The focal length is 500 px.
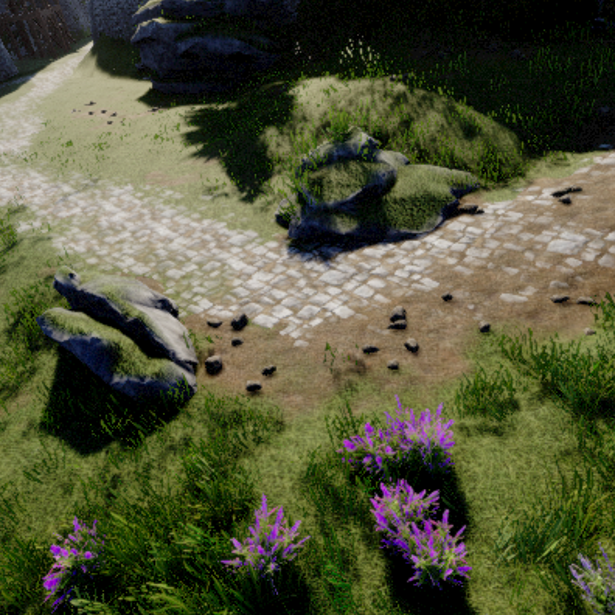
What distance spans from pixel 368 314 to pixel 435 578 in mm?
4655

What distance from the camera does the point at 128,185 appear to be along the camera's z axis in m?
14.8

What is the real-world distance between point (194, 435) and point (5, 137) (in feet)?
71.8

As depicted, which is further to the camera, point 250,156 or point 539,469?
point 250,156

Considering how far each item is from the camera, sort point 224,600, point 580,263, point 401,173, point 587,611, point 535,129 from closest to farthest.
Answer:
point 587,611 → point 224,600 → point 580,263 → point 401,173 → point 535,129

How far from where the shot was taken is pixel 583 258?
8537 millimetres

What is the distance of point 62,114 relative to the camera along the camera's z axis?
24.8m

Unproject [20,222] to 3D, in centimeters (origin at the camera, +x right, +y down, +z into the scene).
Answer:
(-768, -221, 1329)

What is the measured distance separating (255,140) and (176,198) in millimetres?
3754

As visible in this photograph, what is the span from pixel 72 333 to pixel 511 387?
566 centimetres

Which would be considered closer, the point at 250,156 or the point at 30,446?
the point at 30,446

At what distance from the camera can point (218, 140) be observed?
16269 millimetres

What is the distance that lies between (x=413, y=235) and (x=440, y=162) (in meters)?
3.46

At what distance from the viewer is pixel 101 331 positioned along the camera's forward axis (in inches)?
267

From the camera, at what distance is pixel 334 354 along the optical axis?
728 centimetres

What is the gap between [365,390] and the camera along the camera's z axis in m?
6.59

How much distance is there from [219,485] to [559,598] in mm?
3135

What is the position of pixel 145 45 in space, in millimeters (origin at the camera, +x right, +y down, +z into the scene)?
(-8054, -12705, 25762)

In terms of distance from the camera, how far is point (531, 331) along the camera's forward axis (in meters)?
6.59

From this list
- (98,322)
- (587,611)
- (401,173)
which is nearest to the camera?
(587,611)

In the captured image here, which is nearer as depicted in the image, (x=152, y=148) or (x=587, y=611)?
(x=587, y=611)

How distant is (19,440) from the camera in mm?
6383

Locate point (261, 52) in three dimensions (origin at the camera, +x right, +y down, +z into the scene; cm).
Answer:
(-211, -1124, 2358)
